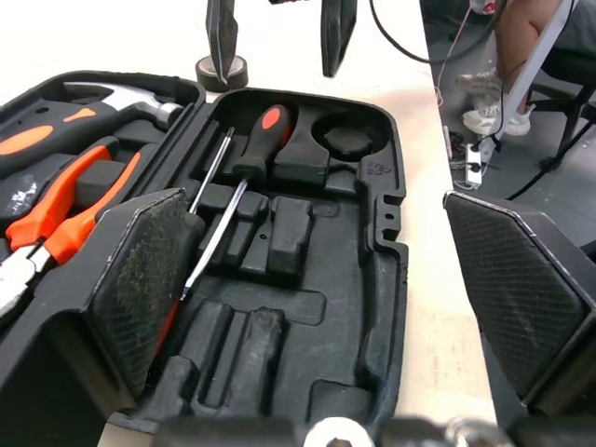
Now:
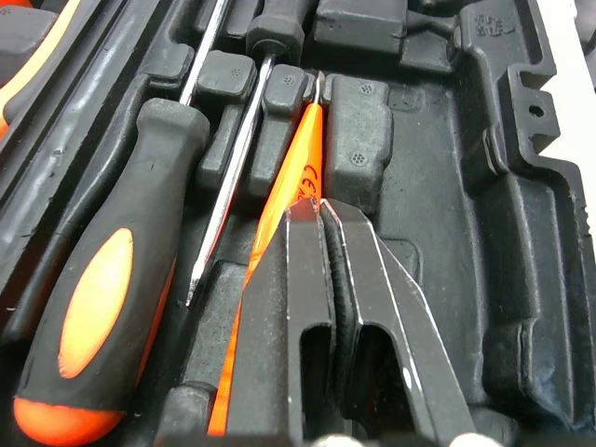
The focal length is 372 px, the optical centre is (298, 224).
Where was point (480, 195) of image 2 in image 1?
[365, 266]
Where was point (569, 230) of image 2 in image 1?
[399, 280]
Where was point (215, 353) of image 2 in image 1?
[196, 347]
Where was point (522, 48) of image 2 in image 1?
[393, 181]
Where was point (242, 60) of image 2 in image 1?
[227, 189]
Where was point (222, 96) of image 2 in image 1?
[213, 208]
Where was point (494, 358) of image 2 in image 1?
[359, 356]
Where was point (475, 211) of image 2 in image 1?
[362, 276]
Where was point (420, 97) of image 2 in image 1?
[338, 208]
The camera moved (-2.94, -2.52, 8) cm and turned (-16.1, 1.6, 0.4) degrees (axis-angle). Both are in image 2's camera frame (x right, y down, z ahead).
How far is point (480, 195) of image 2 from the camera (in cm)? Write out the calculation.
Match in image 1: (365, 266)
Lens distortion: small
Corrected for the turn = (365, 266) rotated by (16.1, -1.6, -0.4) degrees = (355, 160)
Parallax in x = 355 − 480 = -125 px
Pixels from centre = 355 − 298 = 57 px
Depth = (focal length × move right − pixels from centre × move ahead) ÷ parallax = (372 × (-2.94) − 57 × 8) ÷ (-125) = (-1093.68 − 456) ÷ (-125) = -1549.68 ÷ (-125) = 12.4 cm
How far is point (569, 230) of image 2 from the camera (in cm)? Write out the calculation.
Match in image 1: (399, 280)
Lens distortion: small
Corrected for the turn = (399, 280) rotated by (16.1, -1.6, -0.4) degrees = (388, 174)
Parallax in x = 388 − 569 = -181 px
Pixels from centre = 388 − 298 = 90 px
Depth = (focal length × move right − pixels from centre × move ahead) ÷ parallax = (372 × (-2.94) − 90 × 8) ÷ (-181) = (-1093.68 − 720) ÷ (-181) = -1813.68 ÷ (-181) = 10.0 cm
